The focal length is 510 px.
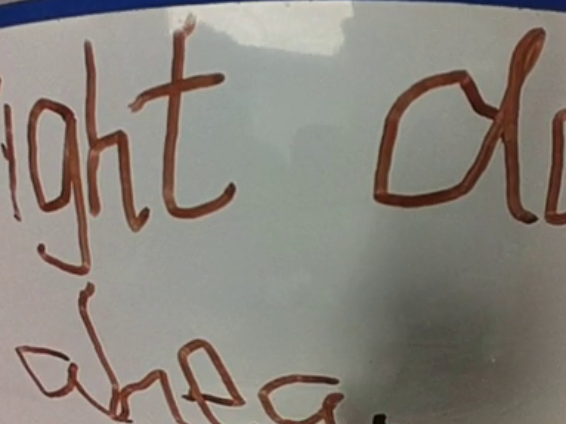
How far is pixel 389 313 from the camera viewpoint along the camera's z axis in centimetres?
11.3

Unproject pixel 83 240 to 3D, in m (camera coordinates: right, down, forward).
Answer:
(-0.051, 0.007, 0.124)

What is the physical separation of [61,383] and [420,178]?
5.10 inches

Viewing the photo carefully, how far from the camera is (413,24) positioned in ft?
0.287

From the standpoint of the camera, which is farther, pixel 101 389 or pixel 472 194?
pixel 101 389

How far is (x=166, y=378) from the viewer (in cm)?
13.7

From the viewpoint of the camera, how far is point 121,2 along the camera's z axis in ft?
0.323

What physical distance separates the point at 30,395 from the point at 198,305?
88 mm

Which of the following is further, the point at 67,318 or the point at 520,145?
the point at 67,318

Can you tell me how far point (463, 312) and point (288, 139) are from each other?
55 mm

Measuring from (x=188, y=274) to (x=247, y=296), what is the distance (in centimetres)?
1.5

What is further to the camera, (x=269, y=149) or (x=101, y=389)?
(x=101, y=389)

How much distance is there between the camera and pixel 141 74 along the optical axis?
10.3 centimetres

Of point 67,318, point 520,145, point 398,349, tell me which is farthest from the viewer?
point 67,318

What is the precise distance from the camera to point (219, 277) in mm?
119

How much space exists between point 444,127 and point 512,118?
0.045 feet

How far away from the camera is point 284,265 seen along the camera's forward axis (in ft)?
0.373

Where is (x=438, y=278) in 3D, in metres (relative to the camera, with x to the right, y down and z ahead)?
(0.034, 0.015, 0.107)

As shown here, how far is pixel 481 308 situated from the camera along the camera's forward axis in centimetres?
10.7

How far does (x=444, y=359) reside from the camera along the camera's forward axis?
0.377ft

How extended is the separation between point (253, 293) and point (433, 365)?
4.7cm

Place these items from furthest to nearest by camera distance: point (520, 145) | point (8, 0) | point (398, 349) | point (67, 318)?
point (8, 0)
point (67, 318)
point (398, 349)
point (520, 145)

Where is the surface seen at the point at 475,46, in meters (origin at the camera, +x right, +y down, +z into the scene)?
(0.035, -0.031, 0.086)
